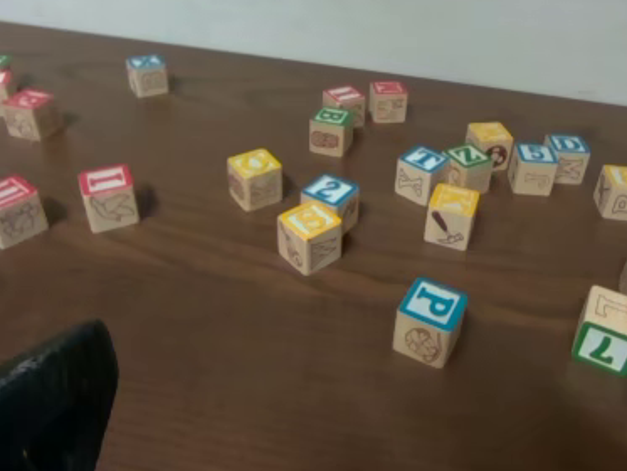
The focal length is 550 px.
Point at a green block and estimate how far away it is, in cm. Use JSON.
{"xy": [604, 347], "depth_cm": 28.8}
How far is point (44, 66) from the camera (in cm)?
56.3
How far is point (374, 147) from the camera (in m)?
0.477
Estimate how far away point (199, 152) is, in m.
0.445
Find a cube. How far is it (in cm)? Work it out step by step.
Location: (432, 305)
Edge pixels: (413, 359), (442, 287)
Apparent size = sqrt((442 - 413)**2 + (359 - 287)**2) = 78 px
True size ~ 4.1 cm
Distance from the camera = focal length * true size / apparent size = 550 * 4.1 / 78 = 28.9 cm
